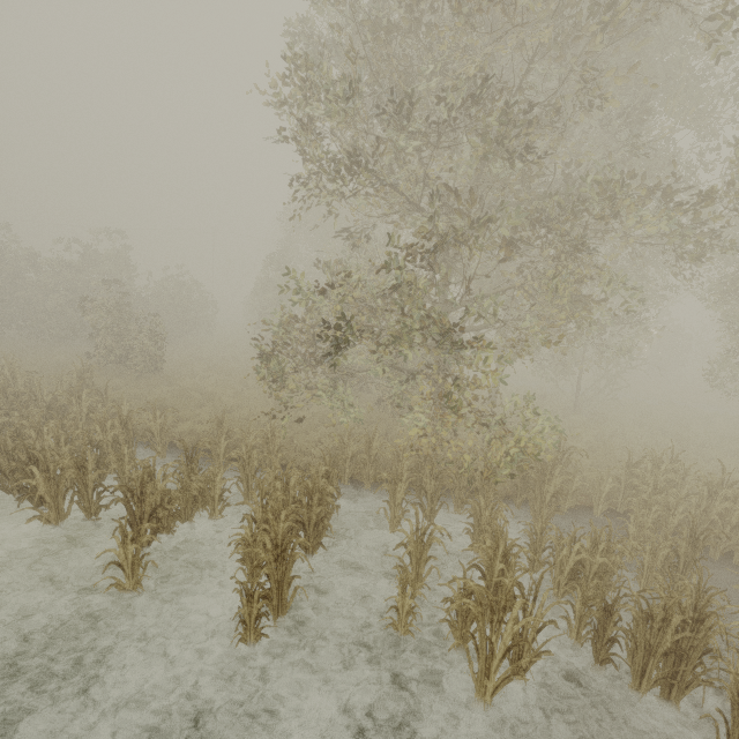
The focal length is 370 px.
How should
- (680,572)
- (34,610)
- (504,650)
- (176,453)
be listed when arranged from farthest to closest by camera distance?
1. (176,453)
2. (680,572)
3. (34,610)
4. (504,650)

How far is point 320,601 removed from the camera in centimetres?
641

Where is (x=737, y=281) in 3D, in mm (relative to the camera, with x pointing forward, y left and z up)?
(12062, -12006, 2884)

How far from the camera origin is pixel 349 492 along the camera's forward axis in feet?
31.7

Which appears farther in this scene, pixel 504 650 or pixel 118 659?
pixel 118 659

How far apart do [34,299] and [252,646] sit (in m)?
25.7

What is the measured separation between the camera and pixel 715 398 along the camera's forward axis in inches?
914

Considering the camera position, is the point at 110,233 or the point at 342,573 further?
the point at 110,233

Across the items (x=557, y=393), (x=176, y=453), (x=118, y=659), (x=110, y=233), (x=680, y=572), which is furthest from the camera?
(x=110, y=233)

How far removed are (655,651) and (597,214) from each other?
22.7 ft

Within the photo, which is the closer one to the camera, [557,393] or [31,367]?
[31,367]

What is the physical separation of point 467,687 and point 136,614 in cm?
518

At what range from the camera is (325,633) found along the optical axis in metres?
5.81

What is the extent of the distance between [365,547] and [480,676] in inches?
133

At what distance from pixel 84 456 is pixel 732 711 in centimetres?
1057

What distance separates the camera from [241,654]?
5.41 meters

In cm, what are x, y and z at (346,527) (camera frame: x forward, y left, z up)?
(841, 51, -359)

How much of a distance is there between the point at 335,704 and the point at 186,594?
3.17m

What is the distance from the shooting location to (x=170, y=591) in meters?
6.42

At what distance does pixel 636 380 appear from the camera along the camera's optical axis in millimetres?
26703

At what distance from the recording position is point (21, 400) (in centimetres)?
1110

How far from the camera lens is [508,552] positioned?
5672mm

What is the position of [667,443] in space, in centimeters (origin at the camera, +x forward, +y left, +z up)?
(1378, -1113, -278)
